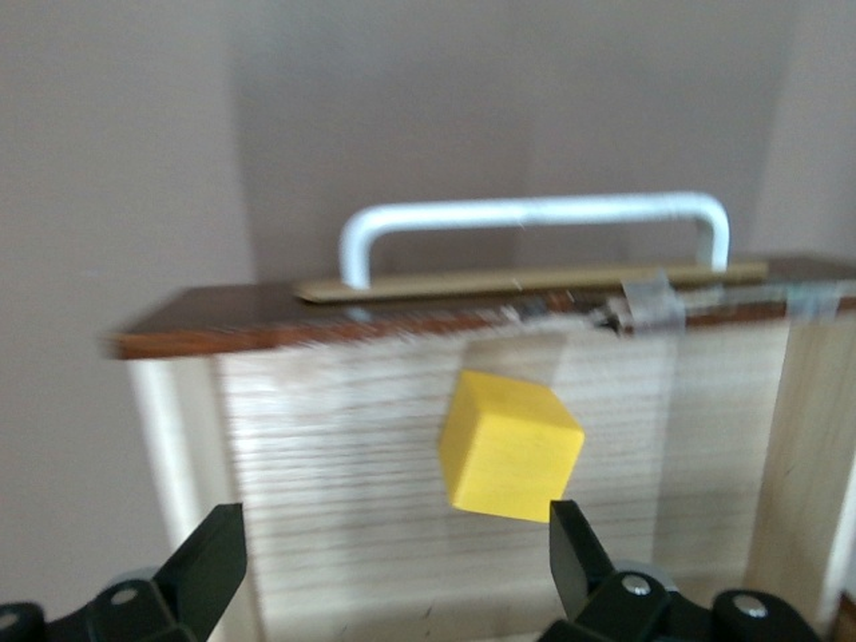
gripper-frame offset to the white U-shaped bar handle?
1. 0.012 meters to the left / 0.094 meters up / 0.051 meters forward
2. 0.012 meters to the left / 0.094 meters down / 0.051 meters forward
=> 1. 0.012 meters to the left / 0.094 meters up / 0.051 meters forward
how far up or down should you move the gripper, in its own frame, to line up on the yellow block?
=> 0.004 meters up
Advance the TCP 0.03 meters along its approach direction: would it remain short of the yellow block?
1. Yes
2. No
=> 1. Yes
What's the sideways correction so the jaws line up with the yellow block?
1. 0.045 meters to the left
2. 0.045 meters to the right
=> 2. 0.045 meters to the right
